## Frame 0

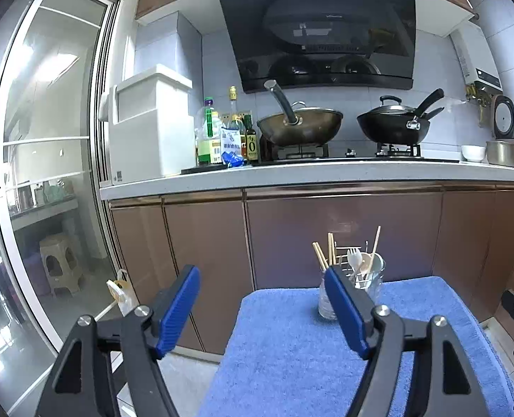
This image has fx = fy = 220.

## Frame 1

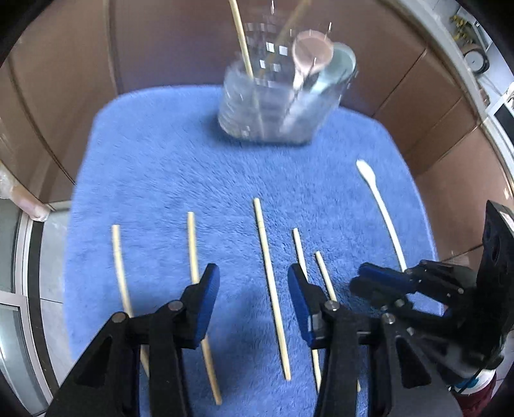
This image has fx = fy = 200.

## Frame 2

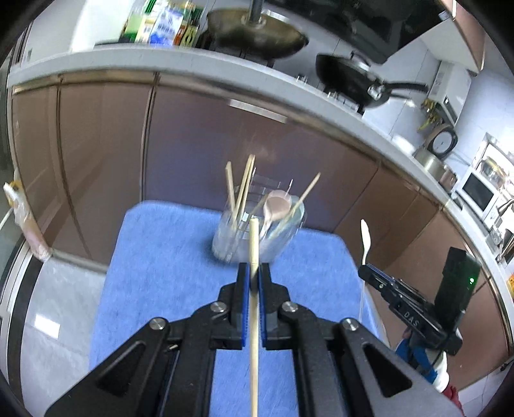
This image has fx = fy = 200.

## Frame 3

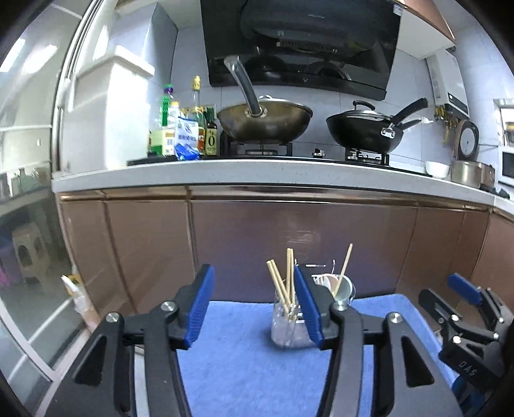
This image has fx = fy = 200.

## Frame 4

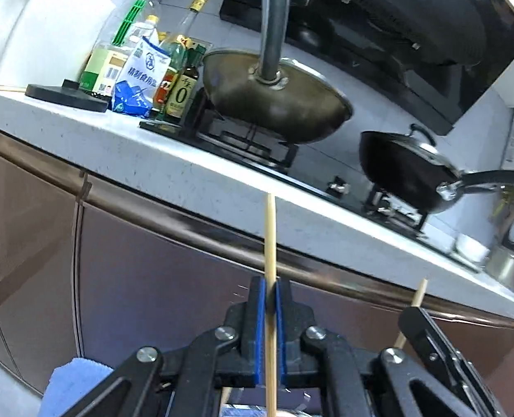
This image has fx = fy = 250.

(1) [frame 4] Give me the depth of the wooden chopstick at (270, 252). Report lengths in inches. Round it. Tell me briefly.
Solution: The depth is 5 inches.
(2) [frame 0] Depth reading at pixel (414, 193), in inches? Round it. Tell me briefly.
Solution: About 18 inches from the camera.
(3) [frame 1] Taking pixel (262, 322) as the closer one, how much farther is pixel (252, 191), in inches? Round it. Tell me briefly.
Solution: About 2 inches further away.
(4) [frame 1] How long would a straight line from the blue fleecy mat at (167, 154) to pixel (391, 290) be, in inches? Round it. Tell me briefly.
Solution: It comes to 10 inches.
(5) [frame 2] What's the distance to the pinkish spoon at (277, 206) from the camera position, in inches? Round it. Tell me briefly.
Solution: 14 inches or so.
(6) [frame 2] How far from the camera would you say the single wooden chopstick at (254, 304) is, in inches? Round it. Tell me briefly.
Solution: Estimated at 4 inches.
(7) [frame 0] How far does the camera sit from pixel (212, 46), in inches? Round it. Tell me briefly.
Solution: Approximately 38 inches.
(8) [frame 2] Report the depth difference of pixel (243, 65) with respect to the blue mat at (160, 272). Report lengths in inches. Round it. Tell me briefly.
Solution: My estimate is -2 inches.
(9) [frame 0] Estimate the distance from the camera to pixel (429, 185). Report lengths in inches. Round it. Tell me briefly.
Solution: That's 17 inches.
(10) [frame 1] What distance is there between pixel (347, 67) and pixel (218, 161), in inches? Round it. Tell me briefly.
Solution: ~7 inches
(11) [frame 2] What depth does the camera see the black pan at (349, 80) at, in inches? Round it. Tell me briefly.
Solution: 18 inches.
